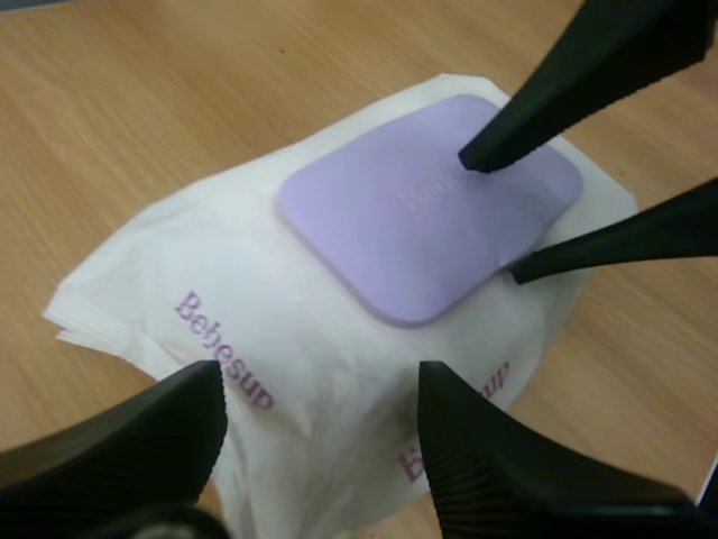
From the look of it, the point at (628, 368) is 8 in from the camera.
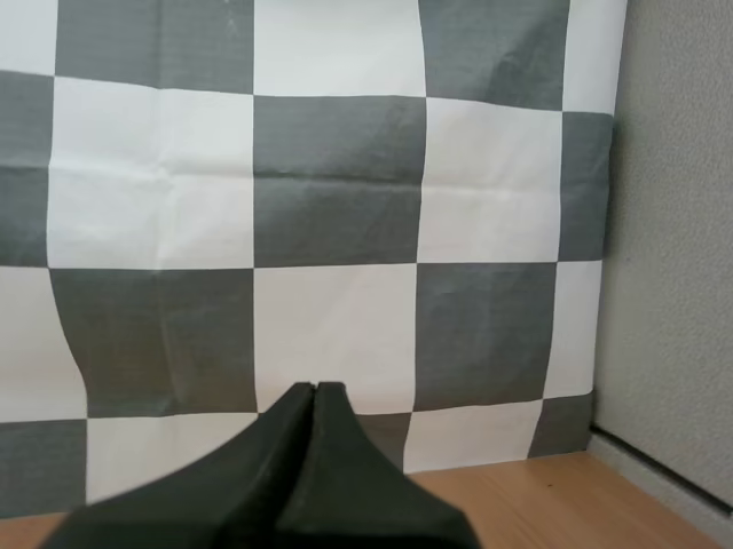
From the look of it, the point at (34, 355) is 15 in from the camera.
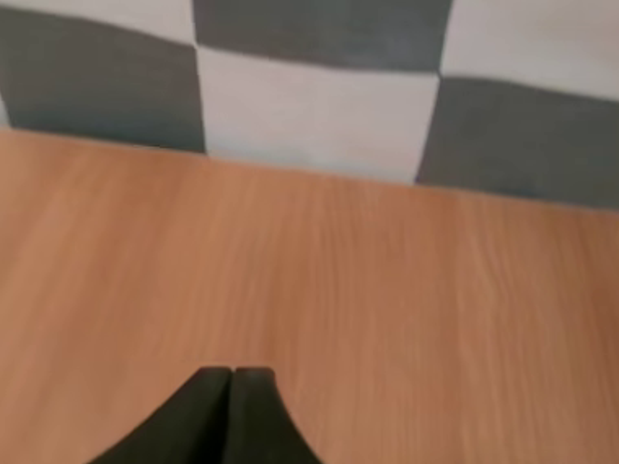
From the look of it, the point at (590, 38) is 14 in from the camera.
